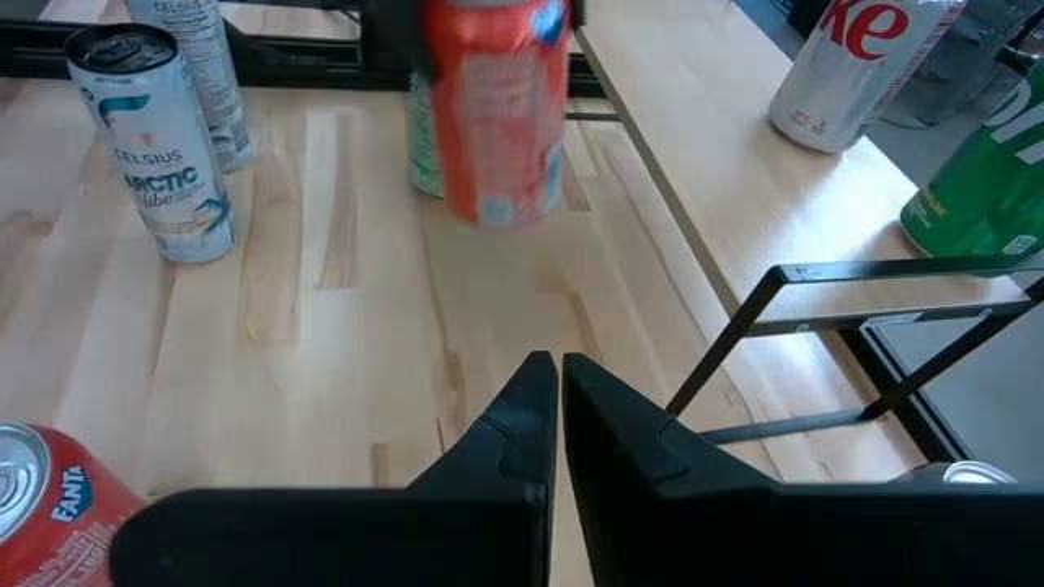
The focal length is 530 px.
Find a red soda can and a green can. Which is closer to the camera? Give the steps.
Red soda can: pixel (498, 39), depth ≈ 19.9 cm
Green can: pixel (973, 214), depth ≈ 28.1 cm
Compare the depths: 19.9 < 28.1
Answer: red soda can
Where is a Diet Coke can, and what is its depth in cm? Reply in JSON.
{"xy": [875, 38], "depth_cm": 30.8}
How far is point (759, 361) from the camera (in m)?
0.43
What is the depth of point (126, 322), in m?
0.36
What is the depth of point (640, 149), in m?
0.35
